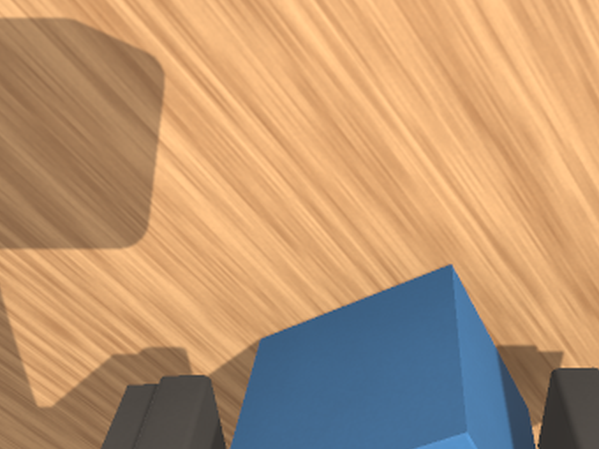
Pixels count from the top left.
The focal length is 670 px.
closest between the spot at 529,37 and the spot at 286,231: The spot at 529,37
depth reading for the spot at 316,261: 5.3 inches
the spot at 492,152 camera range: 4.6 inches
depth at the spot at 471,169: 4.7 inches
